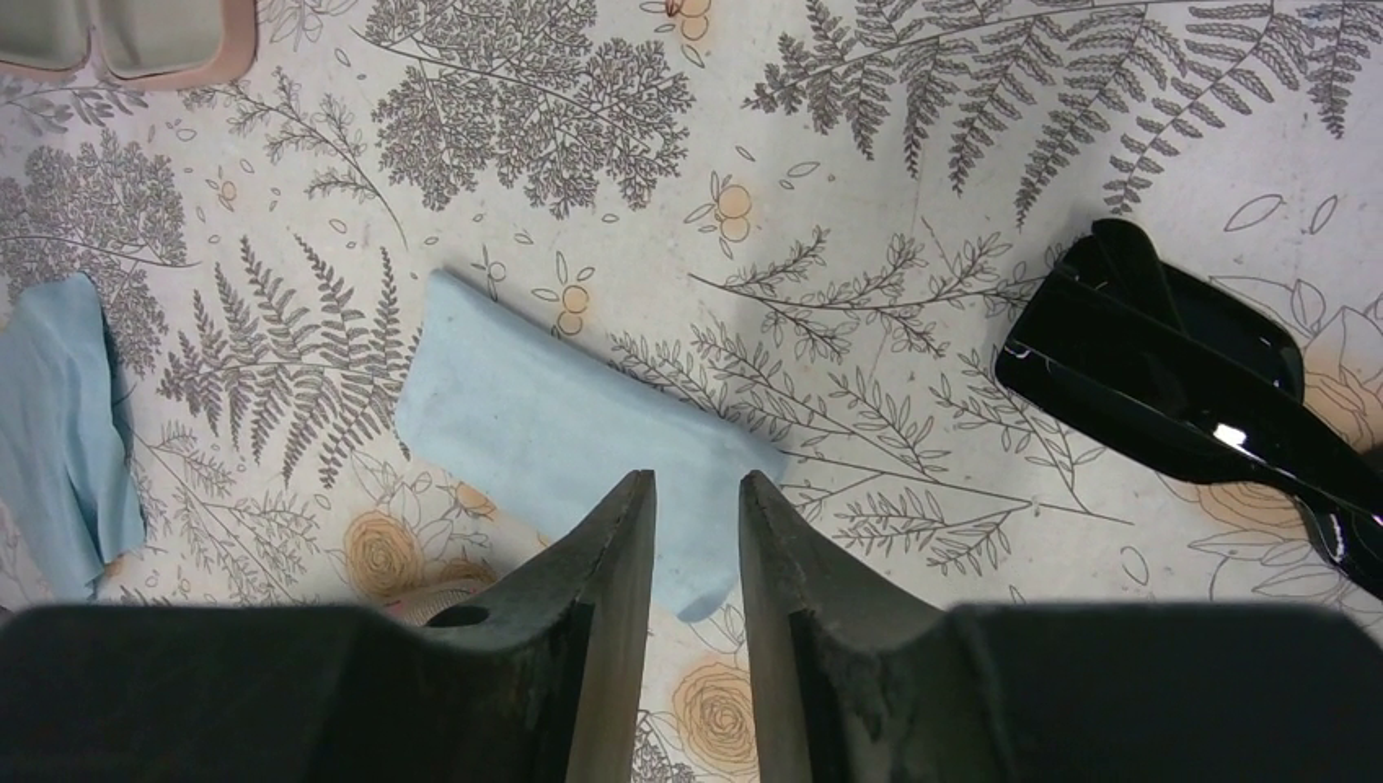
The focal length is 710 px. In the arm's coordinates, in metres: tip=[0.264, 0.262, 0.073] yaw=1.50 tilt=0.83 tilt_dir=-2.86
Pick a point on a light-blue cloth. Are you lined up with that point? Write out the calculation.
Light-blue cloth: pixel (521, 415)
Where the gripper would land, going straight down: (778, 437)
Offset right in the picture ≈ -0.090 m
Offset up in the picture ≈ 0.004 m
Picture right, in the arm's axes = (cos(yaw), sin(yaw)) = (cos(1.50), sin(1.50)) = (0.071, 0.997)
Picture up, in the arm's axes = (-sin(yaw), cos(yaw)) = (-0.997, 0.071)
Move = offset right × picture right + offset up × picture up = -0.090 × (0.071, 0.997) + 0.004 × (-0.997, 0.071) = (-0.010, -0.089) m
Goal = tip + move = (0.264, 0.262) + (-0.010, -0.089) = (0.254, 0.173) m
Length of the move = √((-0.010)² + (-0.089)²) = 0.090 m
Lined up (within 0.02 m)? 0.090 ≥ 0.02, so no
